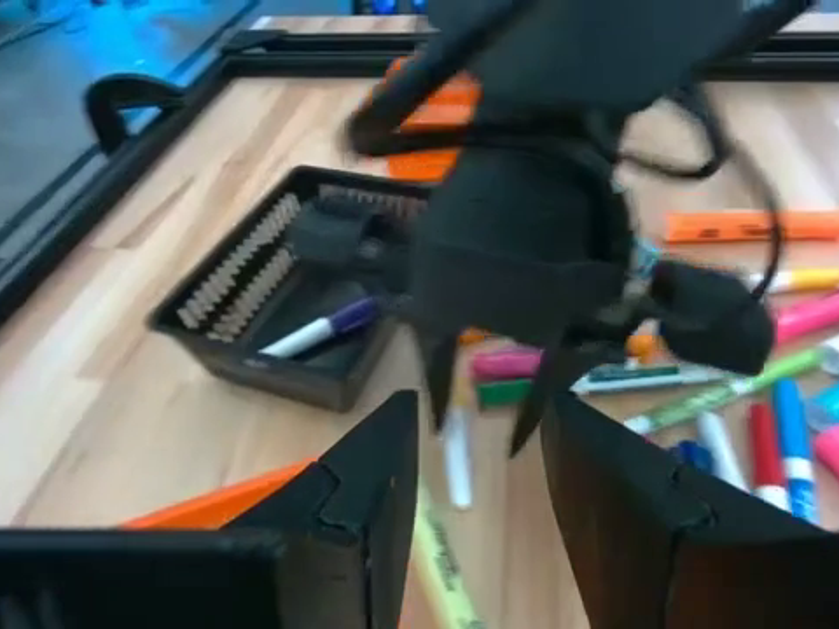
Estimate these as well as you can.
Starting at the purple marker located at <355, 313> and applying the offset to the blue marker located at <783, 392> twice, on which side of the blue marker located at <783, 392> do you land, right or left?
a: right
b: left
a: right
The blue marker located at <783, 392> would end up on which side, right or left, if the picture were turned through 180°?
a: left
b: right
a: left
